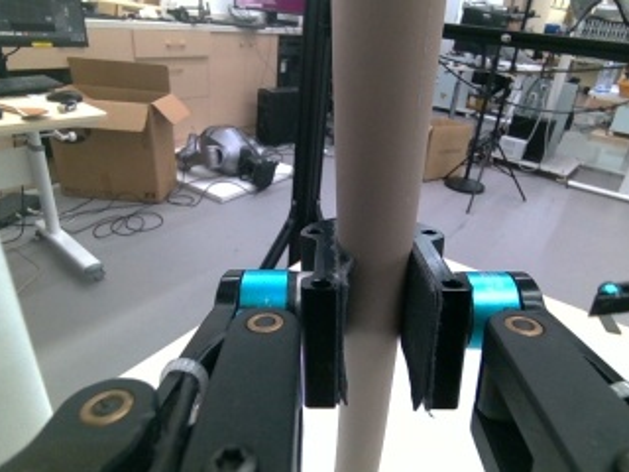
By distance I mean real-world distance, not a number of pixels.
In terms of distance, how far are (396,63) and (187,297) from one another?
5.276 feet

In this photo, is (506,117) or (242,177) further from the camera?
(506,117)

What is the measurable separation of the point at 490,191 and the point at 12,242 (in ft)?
8.775

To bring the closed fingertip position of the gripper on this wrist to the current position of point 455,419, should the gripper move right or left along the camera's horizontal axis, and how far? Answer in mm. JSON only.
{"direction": "right", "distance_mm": 133}

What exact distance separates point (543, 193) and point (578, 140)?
172.0 cm

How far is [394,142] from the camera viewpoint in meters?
0.076

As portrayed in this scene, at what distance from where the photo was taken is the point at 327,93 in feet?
4.635

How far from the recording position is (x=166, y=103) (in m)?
2.116

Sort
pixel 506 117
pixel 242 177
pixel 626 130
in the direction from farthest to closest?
1. pixel 626 130
2. pixel 506 117
3. pixel 242 177

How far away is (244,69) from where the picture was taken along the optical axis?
3176mm

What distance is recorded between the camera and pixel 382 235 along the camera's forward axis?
0.085 metres

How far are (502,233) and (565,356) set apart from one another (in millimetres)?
2444

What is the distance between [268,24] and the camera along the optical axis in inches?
131.02

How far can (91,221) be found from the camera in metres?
2.035

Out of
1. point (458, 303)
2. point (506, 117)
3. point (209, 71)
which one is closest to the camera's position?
point (458, 303)

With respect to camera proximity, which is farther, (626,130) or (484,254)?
(626,130)

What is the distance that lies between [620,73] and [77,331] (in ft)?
11.694

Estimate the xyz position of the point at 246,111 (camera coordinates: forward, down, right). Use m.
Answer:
(3.302, -0.962, -0.520)

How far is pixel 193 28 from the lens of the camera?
2.730 meters

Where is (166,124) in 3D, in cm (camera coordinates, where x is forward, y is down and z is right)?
(220.9, -57.1, -76.0)

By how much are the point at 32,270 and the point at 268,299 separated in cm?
190.4

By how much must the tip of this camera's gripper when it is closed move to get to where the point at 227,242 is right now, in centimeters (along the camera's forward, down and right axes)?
(185.2, 2.4, -41.1)

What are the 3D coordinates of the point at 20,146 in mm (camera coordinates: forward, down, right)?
(1646, -341, -1118)

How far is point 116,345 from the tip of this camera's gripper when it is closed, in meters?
1.421

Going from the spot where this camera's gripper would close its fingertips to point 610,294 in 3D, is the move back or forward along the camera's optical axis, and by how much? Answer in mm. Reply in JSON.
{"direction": "forward", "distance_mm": 260}

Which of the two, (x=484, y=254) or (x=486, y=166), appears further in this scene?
(x=486, y=166)

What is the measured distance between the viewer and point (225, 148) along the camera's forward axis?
2.497 m
